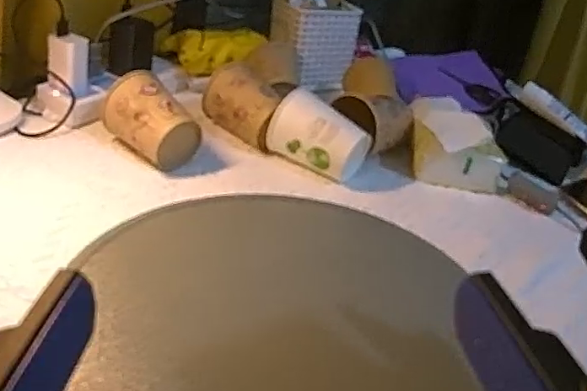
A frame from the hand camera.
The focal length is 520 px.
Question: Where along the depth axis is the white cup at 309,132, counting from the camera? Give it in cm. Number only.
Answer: 48.5

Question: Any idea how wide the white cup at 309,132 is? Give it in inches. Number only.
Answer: 2.4

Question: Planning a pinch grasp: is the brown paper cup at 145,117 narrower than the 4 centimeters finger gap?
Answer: no

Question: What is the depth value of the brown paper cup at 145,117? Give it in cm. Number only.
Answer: 45.8

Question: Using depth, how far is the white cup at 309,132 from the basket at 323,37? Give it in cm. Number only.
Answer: 23.1

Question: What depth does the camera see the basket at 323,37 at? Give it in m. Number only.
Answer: 0.673

